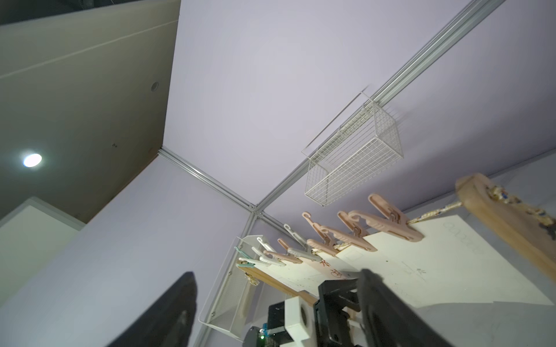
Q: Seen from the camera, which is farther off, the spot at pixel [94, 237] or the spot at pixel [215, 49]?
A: The spot at pixel [94, 237].
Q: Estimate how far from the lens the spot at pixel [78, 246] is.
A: Approx. 0.653m.
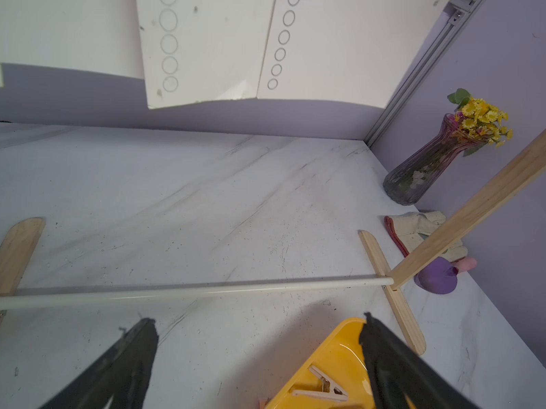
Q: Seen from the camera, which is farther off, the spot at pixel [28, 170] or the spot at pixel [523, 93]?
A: The spot at pixel [523, 93].
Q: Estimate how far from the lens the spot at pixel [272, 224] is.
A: Approx. 0.458m.
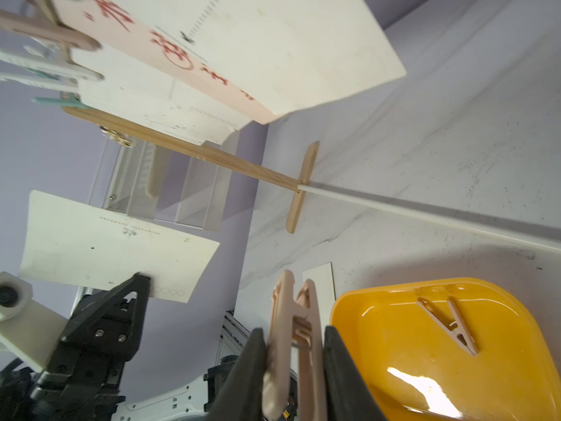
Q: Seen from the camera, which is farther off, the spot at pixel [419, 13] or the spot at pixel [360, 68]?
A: The spot at pixel [419, 13].
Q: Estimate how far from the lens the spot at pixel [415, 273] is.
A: Approx. 0.344m.
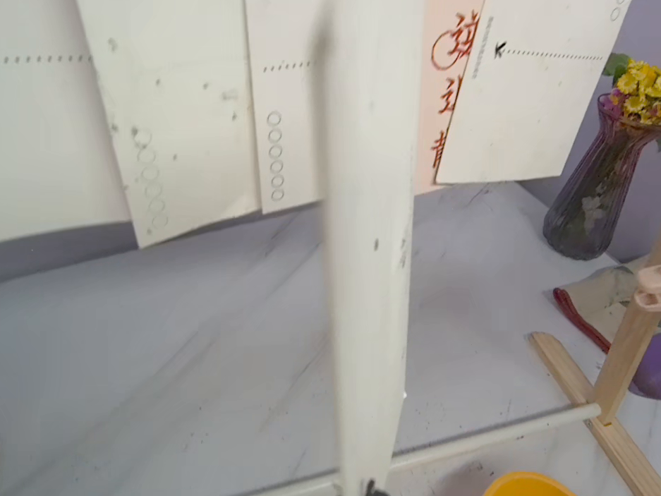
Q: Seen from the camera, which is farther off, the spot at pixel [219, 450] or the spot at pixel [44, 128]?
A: The spot at pixel [219, 450].
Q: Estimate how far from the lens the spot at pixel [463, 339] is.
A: Approx. 0.574m.
